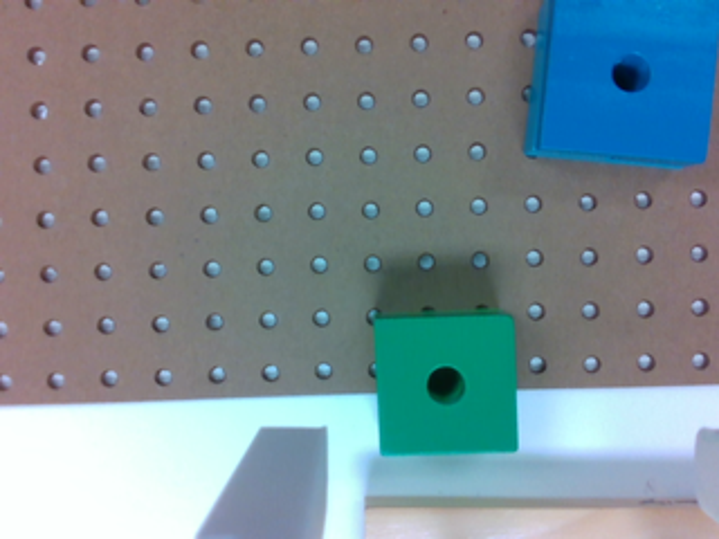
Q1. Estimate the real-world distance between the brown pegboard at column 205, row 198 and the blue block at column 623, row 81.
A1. It comes to 0.191 m.

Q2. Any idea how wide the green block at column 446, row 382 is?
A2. Maybe 0.057 m.

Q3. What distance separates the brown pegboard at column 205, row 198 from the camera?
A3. Approximately 0.315 m.

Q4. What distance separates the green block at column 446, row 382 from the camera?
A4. About 0.309 m.

